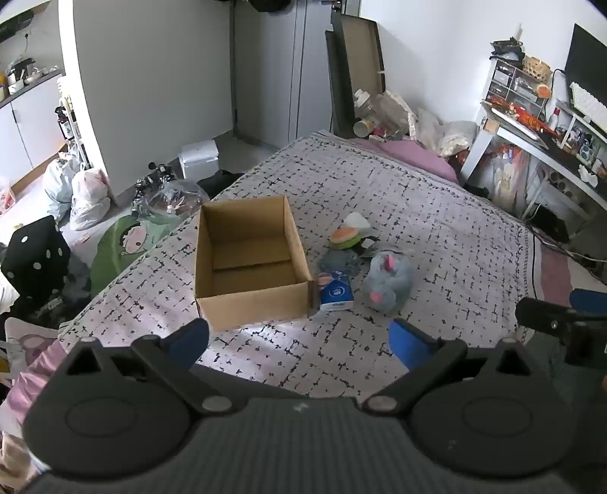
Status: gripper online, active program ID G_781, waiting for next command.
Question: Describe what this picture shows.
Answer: A robot's black gripper with blue-tipped fingers faces a bed with a patterned cover, where an open box sits beside a few small soft items, in a cluttered room with a desk and bags around the edges.

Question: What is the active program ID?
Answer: G_781

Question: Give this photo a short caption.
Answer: Robot gripper over a bed in a cluttered room

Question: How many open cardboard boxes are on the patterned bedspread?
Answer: One

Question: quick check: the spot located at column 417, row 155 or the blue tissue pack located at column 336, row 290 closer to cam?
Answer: blue tissue pack

